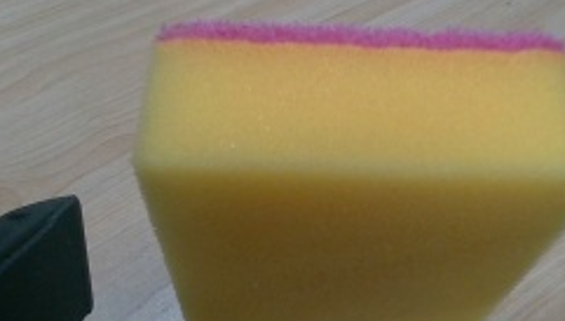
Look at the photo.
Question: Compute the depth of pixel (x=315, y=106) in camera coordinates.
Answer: ~7.6 cm

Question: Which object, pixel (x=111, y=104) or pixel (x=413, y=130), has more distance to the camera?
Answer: pixel (x=111, y=104)

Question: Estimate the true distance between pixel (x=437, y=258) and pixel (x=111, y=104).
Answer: ~17.3 cm

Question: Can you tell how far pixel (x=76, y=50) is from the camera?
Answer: ~24.4 cm

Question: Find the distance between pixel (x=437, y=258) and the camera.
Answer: ~9.0 cm

